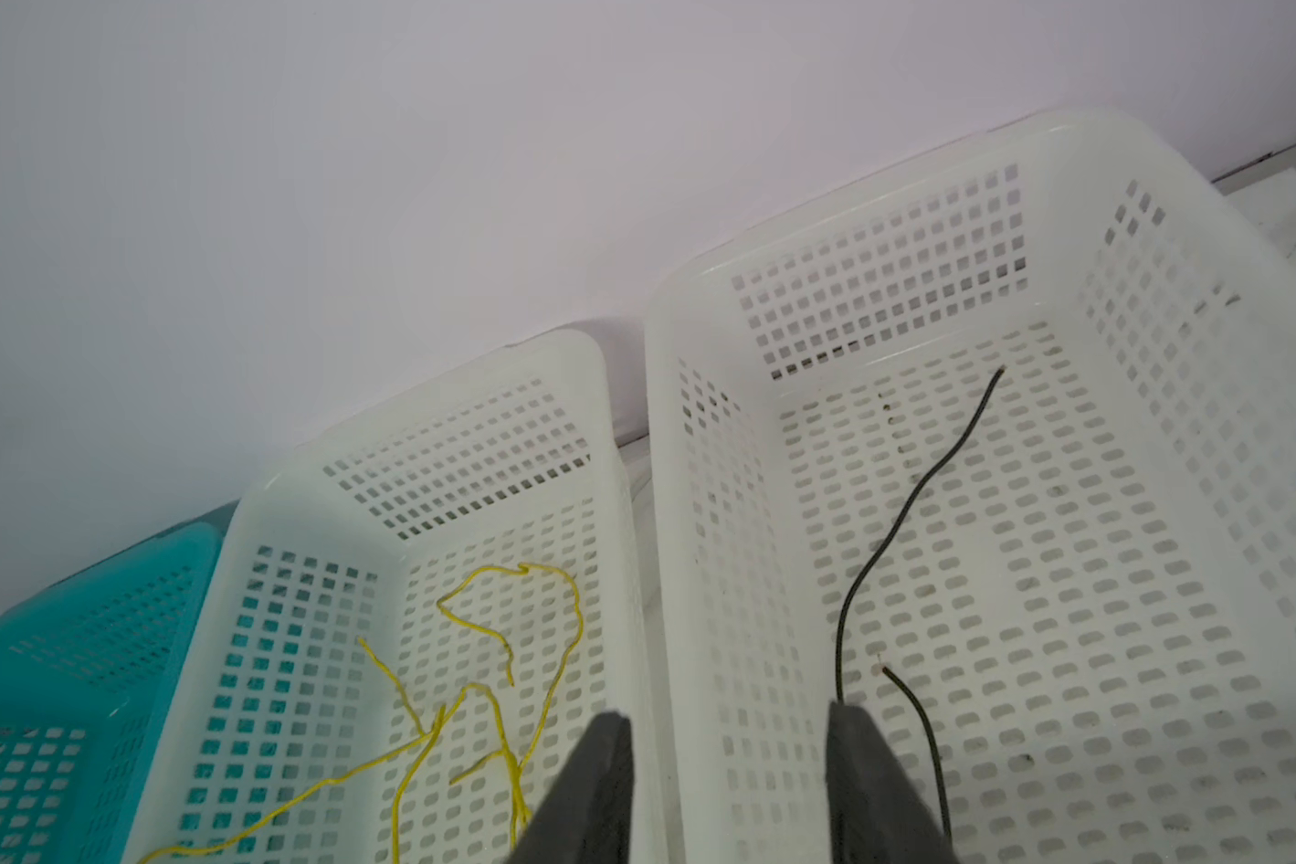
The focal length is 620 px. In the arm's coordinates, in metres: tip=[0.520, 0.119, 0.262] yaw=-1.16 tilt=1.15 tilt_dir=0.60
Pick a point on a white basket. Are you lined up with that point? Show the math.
White basket: pixel (1240, 639)
Where the gripper would land if lowered straight down: (927, 829)
Offset right in the picture ≈ 0.142 m
Offset up in the picture ≈ 0.059 m
Picture right, in the arm's axes = (cos(yaw), sin(yaw)) = (cos(-1.16), sin(-1.16)) = (0.399, -0.917)
Picture up, in the arm's axes = (-sin(yaw), cos(yaw)) = (0.917, 0.399)
Move = offset right × picture right + offset up × picture up = 0.142 × (0.399, -0.917) + 0.059 × (0.917, 0.399) = (0.111, -0.107) m
Goal = tip + move = (0.520, 0.119) + (0.111, -0.107) = (0.631, 0.012) m
Length of the move = √(0.111² + (-0.107)²) = 0.154 m
Lined up (within 0.02 m)? 0.154 ≥ 0.02, so no
